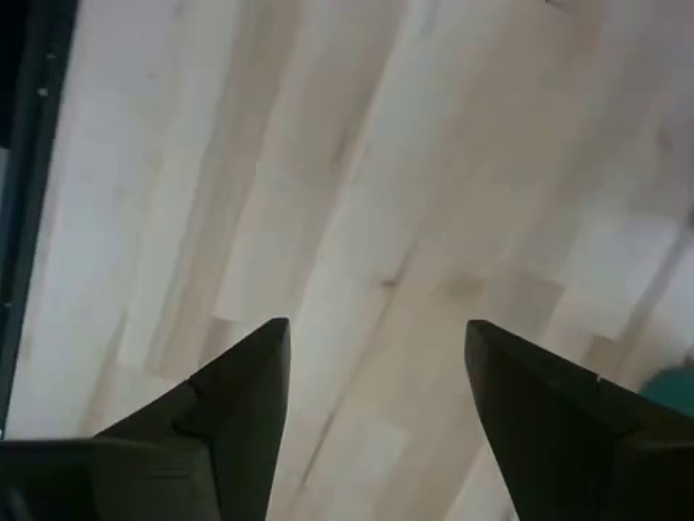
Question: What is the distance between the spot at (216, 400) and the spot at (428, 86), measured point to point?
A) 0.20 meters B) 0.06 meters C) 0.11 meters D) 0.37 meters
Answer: A

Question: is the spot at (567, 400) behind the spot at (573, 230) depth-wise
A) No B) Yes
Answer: A

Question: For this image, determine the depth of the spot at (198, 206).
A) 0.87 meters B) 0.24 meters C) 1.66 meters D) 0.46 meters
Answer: B

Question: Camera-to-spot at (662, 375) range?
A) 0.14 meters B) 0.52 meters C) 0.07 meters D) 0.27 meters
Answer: D

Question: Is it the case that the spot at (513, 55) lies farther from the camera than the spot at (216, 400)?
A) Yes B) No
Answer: A

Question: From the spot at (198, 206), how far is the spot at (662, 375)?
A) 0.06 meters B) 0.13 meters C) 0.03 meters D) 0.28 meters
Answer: D

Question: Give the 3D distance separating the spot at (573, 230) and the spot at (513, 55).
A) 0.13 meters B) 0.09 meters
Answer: B

